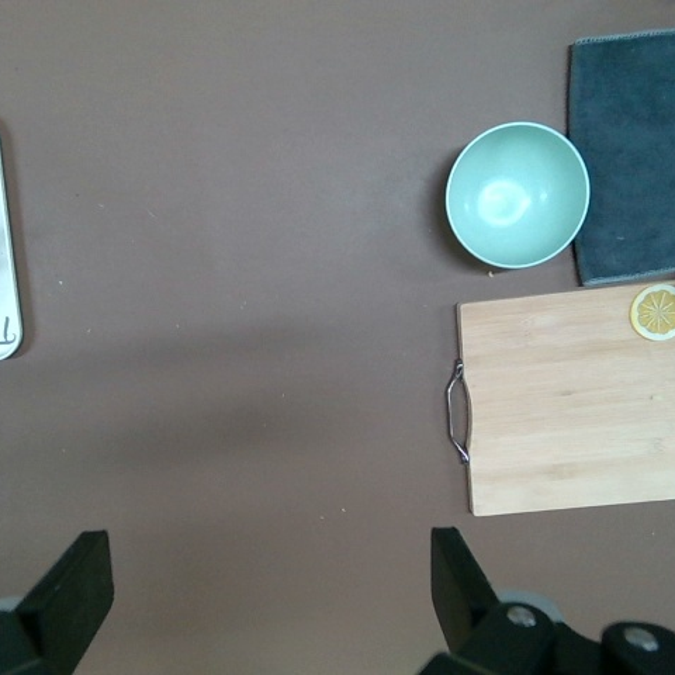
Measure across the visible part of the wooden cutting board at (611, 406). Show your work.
Physical size ≈ 23.6 cm
Endpoints: (601, 288), (620, 502)
Size in pixels = sqrt((620 - 601)^2 + (502 - 288)^2) = 215 px
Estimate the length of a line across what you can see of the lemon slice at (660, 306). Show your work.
Physical size ≈ 5.8 cm
Endpoints: (660, 284), (660, 341)
Size in pixels = 341 - 284 = 57 px
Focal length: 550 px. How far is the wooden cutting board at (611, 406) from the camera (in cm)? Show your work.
Depth = focal length * physical size / size in pixels = 550 * 23.6 / 215 = 60.4 cm
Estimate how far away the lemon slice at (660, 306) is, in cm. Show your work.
Depth = focal length * physical size / size in pixels = 550 * 5.8 / 57 = 56.0 cm
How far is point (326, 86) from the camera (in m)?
0.547
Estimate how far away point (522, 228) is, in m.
0.548
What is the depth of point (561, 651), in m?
0.098
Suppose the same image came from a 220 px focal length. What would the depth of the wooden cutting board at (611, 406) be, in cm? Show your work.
Depth = focal length * physical size / size in pixels = 220 * 23.6 / 215 = 24.1 cm
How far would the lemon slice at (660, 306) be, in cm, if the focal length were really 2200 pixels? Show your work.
Depth = focal length * physical size / size in pixels = 2200 * 5.8 / 57 = 223.9 cm
